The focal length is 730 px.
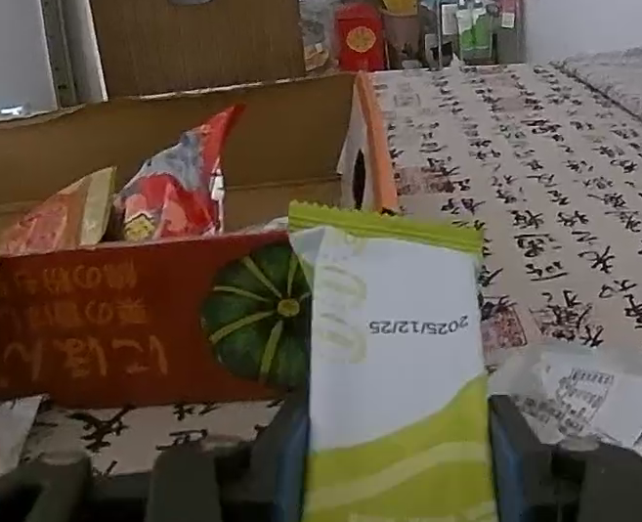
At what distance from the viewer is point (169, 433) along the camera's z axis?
254 mm

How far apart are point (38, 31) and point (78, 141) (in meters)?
3.256

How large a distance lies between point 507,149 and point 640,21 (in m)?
0.944

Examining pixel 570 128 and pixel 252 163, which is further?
pixel 570 128

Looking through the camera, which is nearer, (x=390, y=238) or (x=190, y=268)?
(x=390, y=238)

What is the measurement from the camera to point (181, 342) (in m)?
0.252

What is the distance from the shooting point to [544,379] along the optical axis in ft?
0.678

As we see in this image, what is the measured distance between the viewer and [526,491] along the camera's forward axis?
92 millimetres

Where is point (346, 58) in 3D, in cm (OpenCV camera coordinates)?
(6.4, -55.5, 194.6)

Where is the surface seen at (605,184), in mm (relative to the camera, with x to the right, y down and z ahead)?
(173, -47, 419)

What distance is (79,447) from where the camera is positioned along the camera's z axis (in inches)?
9.82

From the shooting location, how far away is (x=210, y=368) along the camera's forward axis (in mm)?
258

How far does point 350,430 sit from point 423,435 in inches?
0.47

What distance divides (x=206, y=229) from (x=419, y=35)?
79.74 inches

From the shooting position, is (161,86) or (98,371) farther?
(161,86)

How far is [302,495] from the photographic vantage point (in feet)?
0.351

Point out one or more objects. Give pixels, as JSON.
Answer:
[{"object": "white packet", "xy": [604, 396]}]

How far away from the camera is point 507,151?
1.607 ft
